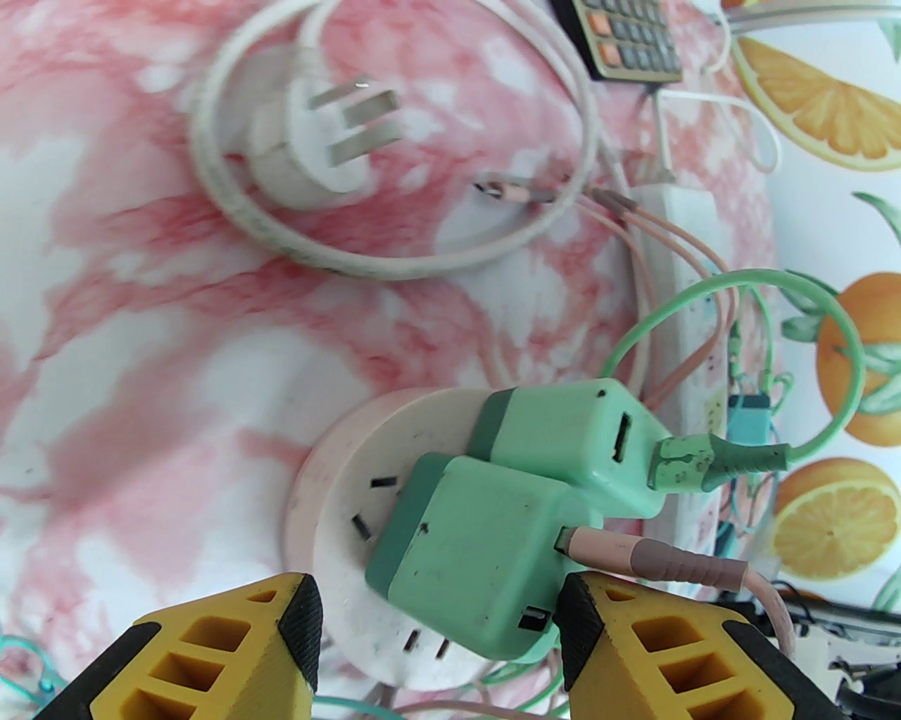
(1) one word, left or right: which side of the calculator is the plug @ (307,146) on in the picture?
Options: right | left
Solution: left
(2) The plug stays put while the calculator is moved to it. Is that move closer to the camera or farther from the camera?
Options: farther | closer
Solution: closer
